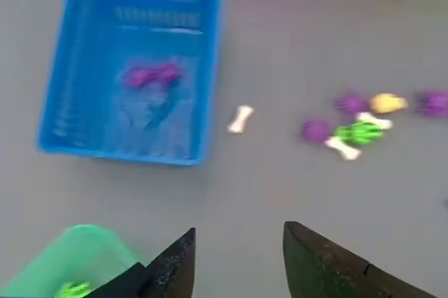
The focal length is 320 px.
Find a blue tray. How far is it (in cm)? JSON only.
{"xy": [114, 121], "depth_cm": 27.1}
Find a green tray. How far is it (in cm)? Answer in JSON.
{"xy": [87, 257], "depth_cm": 24.9}
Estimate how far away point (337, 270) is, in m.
0.071
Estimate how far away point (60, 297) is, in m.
0.237
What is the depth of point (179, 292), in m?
0.073
